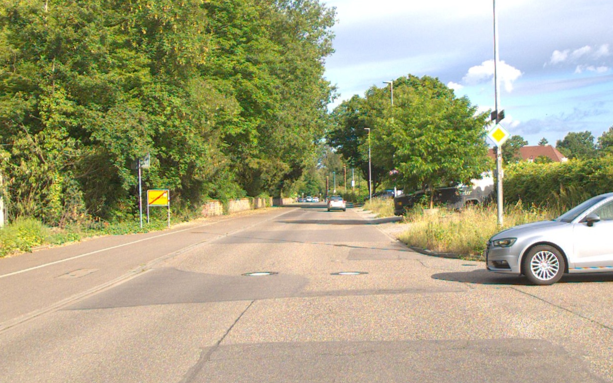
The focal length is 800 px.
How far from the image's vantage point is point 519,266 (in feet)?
41.4

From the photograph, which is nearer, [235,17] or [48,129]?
[48,129]

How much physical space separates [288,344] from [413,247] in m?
15.2

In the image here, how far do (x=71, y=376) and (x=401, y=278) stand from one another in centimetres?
810

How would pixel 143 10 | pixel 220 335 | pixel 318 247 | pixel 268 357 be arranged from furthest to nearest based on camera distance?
pixel 143 10
pixel 318 247
pixel 220 335
pixel 268 357

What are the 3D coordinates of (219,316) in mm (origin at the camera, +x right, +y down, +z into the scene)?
(-1085, 1488, 10117)

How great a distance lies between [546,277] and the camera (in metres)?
12.5

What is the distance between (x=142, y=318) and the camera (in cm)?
1032

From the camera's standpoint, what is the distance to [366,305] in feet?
34.3

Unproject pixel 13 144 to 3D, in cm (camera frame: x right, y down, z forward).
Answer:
(-1251, -192, 3478)

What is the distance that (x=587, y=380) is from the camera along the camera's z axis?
6033 millimetres

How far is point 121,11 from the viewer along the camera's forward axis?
3925 centimetres

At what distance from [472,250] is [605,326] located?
10740mm

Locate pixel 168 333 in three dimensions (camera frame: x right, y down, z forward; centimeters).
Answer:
(-151, 148, 885)

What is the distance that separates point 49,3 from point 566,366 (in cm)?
3260

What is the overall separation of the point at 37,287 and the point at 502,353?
10.0m

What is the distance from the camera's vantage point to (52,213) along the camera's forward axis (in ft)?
109

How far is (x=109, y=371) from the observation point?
7.14 meters

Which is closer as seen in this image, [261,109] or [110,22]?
[110,22]

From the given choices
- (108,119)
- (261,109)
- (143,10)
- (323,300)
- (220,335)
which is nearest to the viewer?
(220,335)

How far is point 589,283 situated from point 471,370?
21.6 ft

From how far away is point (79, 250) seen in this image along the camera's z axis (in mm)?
23233

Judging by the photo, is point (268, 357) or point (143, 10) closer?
point (268, 357)
